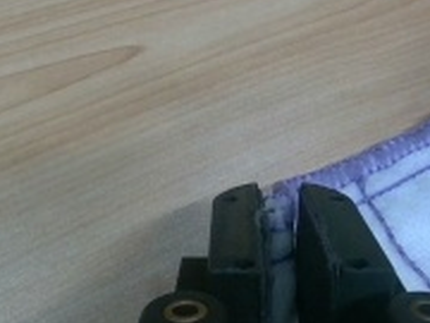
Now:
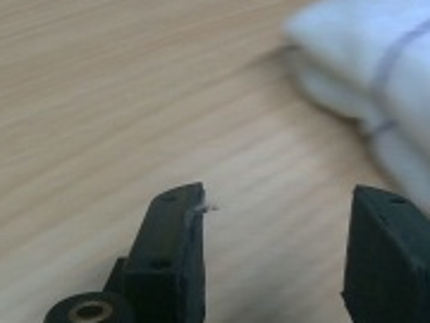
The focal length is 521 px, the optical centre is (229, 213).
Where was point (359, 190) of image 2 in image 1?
on the gripper
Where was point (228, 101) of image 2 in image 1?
out of view
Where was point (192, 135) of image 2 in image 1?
out of view
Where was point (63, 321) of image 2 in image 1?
on the gripper
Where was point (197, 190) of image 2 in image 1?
on the gripper
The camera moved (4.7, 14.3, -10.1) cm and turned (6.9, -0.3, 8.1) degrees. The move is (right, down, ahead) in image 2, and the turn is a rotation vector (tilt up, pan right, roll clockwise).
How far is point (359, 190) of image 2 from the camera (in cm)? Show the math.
In image 1: it moves with the camera, so can't triangulate
Depth by eye: about 9.9 cm
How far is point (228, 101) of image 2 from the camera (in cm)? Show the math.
In image 1: out of view, so can't triangulate
Depth by eye: about 16.1 cm
